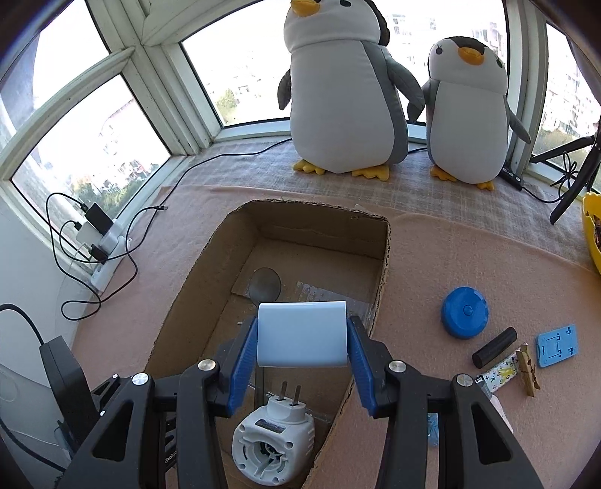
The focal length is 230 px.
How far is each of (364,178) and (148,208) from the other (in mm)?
422

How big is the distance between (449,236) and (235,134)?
1.666ft

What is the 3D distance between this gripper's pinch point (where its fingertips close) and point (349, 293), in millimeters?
102

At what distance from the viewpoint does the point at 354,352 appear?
95 millimetres

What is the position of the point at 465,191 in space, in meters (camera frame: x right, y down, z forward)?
(0.231, -0.099, 0.257)

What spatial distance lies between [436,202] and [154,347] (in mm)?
360

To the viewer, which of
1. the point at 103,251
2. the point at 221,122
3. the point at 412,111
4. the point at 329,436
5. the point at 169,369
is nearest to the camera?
the point at 329,436

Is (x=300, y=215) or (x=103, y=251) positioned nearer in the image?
(x=300, y=215)

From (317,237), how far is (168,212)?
0.336 m

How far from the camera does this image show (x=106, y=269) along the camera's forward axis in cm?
34.5

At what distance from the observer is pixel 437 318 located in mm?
188

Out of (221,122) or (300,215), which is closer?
(300,215)

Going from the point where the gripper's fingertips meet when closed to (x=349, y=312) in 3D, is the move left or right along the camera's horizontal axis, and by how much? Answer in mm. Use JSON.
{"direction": "right", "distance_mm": 44}

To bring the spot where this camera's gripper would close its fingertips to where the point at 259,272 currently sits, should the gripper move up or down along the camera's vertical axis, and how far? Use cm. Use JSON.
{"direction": "up", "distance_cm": 2.4}

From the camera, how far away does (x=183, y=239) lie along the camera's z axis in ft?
1.128

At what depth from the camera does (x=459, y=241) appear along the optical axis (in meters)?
0.221

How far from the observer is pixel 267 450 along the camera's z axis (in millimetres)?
133

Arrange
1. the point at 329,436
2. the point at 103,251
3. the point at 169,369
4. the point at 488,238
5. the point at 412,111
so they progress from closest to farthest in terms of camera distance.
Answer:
the point at 329,436 < the point at 169,369 < the point at 488,238 < the point at 412,111 < the point at 103,251

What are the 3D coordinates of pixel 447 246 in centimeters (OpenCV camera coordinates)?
(16.3, -1.7, 22.3)

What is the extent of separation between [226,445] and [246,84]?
24.29 inches

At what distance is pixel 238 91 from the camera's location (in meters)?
0.417

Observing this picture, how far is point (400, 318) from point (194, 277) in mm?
203

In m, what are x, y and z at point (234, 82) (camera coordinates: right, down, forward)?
(-0.153, -0.407, 0.395)

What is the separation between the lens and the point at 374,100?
0.226m

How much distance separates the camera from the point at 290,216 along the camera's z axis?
0.240 meters

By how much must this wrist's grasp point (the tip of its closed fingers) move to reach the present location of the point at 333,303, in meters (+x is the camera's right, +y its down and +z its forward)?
(0.015, -0.015, -0.013)
